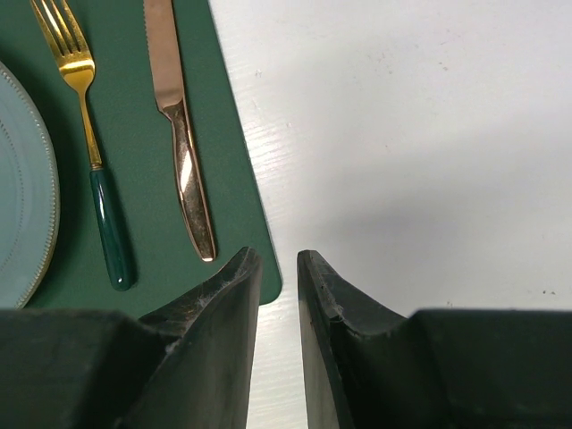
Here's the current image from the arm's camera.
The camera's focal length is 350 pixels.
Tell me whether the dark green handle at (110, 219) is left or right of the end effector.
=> Left.
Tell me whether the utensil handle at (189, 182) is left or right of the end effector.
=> Left.
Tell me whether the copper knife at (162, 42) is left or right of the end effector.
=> Left.
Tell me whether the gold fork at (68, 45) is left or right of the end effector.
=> Left.
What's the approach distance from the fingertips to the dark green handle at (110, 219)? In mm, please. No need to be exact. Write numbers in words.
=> Sixty millimetres.
